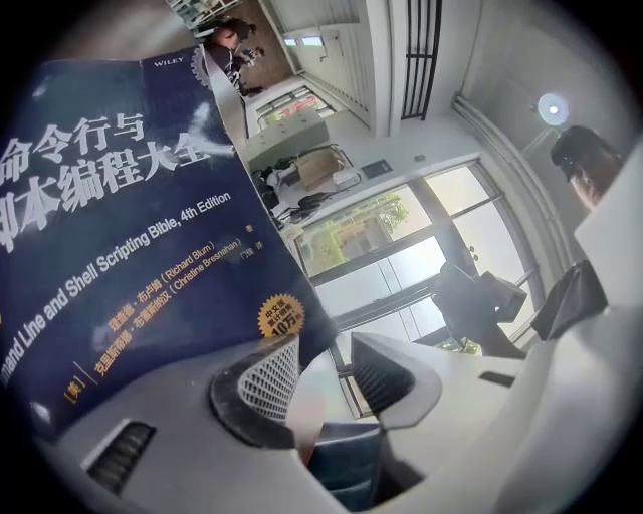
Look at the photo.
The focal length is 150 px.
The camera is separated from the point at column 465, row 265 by 1.9 m.
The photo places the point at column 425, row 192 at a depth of 2.3 m.
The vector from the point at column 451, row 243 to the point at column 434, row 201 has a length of 0.8 m.
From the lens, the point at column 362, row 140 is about 2.4 m away.
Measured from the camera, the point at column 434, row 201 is 2.2 m away.
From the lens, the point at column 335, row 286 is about 2.4 m away.
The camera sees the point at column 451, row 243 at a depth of 2.0 m.
